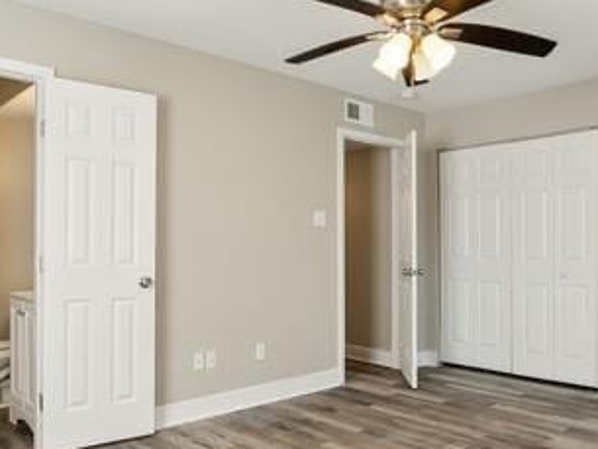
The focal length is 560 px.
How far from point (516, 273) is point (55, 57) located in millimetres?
3917

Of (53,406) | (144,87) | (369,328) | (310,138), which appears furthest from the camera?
(369,328)

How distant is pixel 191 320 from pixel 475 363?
2827 mm

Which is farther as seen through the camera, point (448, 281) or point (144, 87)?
point (448, 281)

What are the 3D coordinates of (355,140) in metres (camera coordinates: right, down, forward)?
(0.52, -0.74, 5.04)

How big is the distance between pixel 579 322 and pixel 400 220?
5.93ft

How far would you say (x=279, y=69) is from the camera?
4.38 meters

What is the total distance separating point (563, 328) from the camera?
179 inches

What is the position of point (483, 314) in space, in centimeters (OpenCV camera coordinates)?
(175, 86, 513)

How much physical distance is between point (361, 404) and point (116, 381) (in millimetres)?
1767

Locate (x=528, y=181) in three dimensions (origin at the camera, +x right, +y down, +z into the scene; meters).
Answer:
(2.03, -0.37, 4.83)

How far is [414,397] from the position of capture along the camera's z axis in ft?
14.2

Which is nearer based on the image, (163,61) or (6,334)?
(163,61)

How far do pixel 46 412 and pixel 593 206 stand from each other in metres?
4.19

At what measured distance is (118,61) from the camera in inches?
145

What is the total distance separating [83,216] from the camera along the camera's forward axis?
3.36 meters

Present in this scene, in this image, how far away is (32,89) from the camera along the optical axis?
14.0 feet

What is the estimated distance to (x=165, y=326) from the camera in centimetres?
377

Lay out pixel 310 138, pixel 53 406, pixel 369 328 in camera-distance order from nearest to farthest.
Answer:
pixel 53 406, pixel 310 138, pixel 369 328

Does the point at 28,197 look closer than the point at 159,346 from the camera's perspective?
No

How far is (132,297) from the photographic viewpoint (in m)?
3.50

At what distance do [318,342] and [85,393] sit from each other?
1.92m

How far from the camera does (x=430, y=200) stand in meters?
5.67
